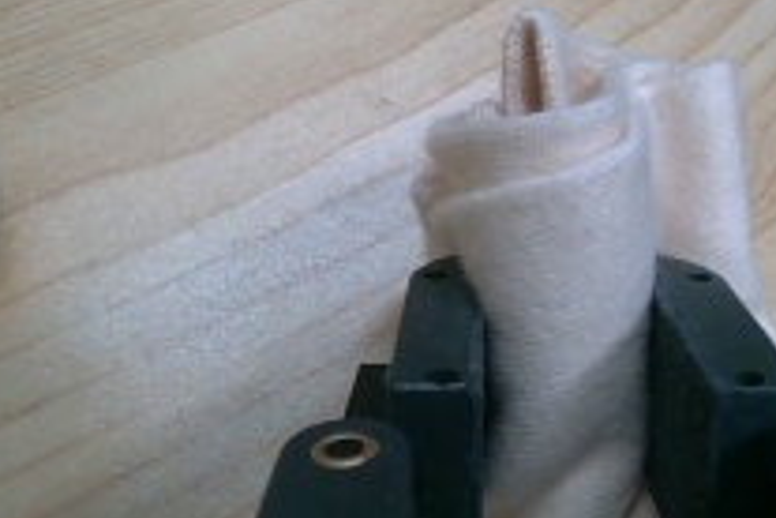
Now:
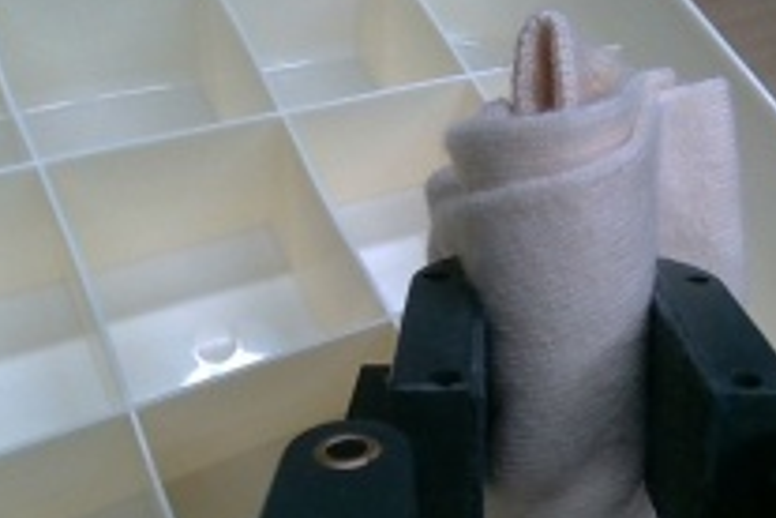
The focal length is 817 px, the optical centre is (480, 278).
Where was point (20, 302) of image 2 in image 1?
out of view
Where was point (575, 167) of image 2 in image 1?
moved
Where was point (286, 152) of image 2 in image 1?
out of view
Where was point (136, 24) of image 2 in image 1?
out of view
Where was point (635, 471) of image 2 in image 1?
moved
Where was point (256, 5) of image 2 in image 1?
out of view
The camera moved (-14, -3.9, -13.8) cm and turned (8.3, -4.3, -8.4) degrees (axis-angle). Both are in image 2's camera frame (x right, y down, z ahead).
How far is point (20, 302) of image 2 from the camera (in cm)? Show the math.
In image 1: out of view, so can't triangulate
Estimated depth ≈ 20.8 cm
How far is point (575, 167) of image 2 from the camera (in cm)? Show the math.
In image 1: it moved, so can't triangulate
Estimated depth ≈ 8.6 cm
